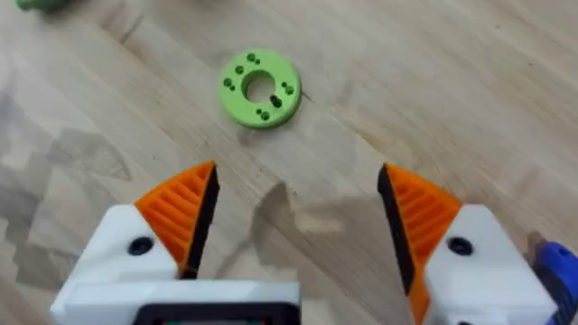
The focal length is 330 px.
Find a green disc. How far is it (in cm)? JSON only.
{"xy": [265, 114], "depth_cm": 35.7}
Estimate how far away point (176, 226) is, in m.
0.163
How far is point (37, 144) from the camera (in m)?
0.389
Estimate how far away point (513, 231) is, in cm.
33.7
